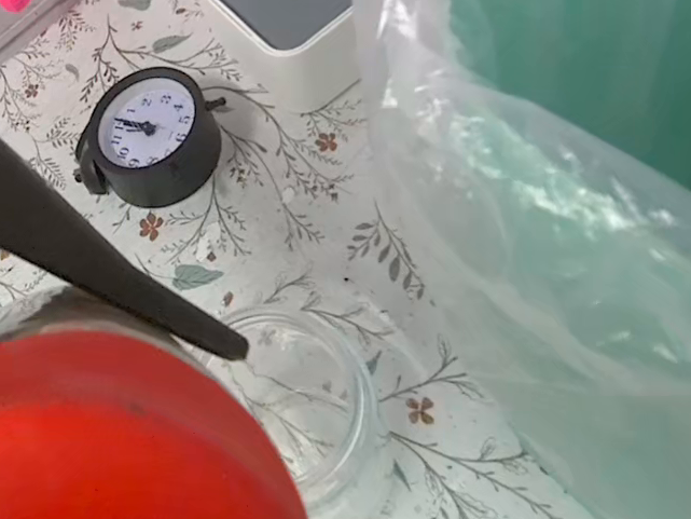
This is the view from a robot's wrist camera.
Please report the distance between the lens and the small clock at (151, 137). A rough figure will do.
48 cm
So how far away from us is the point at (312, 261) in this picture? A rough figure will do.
46 cm
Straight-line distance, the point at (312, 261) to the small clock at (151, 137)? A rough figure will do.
13 cm
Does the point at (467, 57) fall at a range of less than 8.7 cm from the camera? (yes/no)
no
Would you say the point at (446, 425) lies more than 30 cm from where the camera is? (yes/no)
yes
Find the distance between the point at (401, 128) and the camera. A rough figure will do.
18 cm
